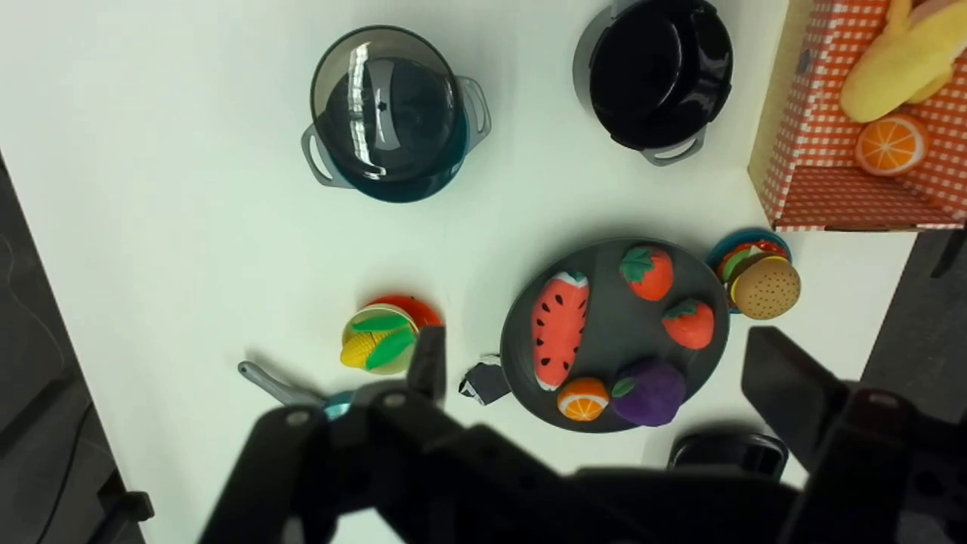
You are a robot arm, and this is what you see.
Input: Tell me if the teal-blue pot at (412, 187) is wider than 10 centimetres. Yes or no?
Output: Yes.
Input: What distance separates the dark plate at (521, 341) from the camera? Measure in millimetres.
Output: 605 millimetres.
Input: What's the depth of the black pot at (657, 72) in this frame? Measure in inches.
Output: 19.7 inches.
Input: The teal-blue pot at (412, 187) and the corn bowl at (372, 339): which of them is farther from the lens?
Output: The corn bowl.
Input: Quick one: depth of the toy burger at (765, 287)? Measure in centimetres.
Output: 54.7 centimetres.
